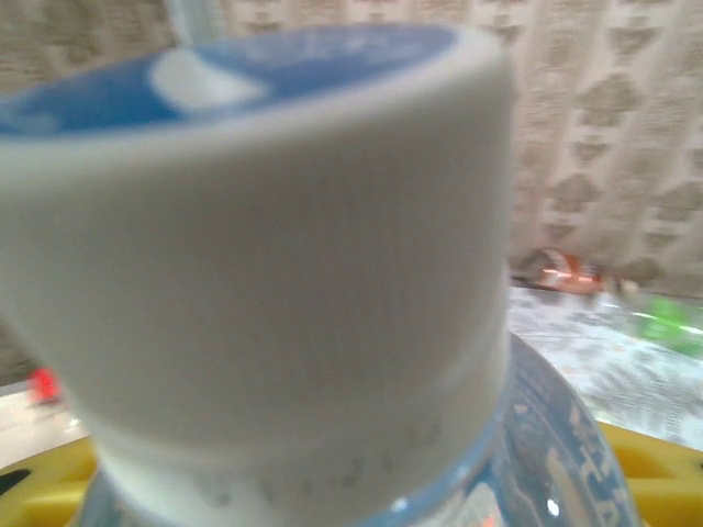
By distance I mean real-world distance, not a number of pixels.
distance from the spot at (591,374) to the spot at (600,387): 1.9 cm
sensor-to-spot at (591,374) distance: 57.6 cm
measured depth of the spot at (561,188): 60.4 cm
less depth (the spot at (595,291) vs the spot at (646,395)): the spot at (646,395)
